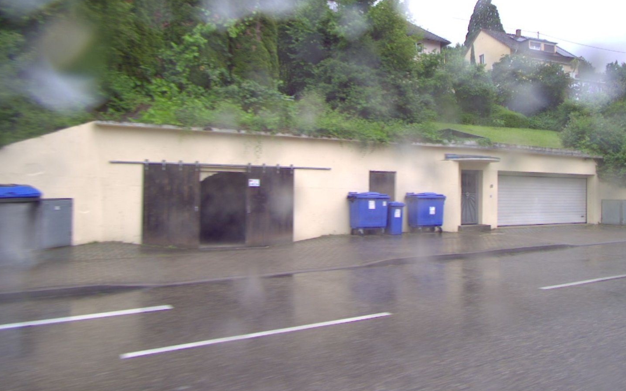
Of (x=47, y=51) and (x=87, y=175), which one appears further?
(x=47, y=51)

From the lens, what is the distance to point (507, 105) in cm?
4092

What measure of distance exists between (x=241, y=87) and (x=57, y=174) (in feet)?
21.6

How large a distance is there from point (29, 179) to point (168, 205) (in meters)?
3.33

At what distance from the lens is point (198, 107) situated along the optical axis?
13272mm

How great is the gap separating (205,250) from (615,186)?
18661 millimetres

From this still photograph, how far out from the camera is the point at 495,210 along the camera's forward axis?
17.3 meters

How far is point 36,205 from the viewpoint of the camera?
9.74 m

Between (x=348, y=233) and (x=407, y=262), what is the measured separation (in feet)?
13.1

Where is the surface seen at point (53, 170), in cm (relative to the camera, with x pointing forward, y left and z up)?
(1026, 607, 58)

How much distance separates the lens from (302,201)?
13.6 metres

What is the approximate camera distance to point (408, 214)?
1472cm

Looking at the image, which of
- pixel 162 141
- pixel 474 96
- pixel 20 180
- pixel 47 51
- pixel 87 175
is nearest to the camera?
pixel 20 180

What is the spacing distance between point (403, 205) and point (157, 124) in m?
8.39

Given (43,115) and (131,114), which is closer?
(43,115)

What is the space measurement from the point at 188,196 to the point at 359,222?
523 cm

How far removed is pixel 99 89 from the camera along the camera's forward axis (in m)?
12.0

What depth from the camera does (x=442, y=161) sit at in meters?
15.4

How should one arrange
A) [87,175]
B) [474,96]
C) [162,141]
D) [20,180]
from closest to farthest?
[20,180], [87,175], [162,141], [474,96]

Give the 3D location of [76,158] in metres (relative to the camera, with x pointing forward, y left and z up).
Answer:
(10.84, 5.85, 0.88)

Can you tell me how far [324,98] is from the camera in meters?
16.3

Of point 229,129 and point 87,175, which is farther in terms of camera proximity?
point 229,129

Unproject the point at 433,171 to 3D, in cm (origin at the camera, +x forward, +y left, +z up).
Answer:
(1548, -436, 84)
